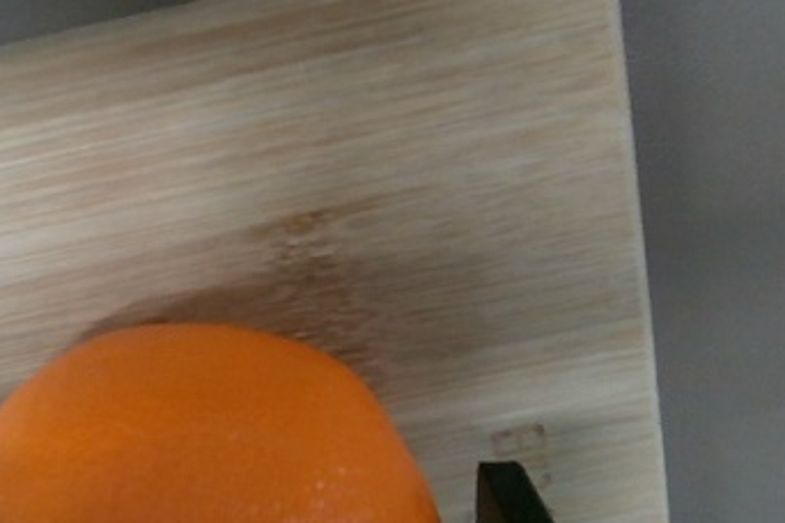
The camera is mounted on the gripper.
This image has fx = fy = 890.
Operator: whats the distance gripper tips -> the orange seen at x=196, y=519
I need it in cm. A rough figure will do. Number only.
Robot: 6
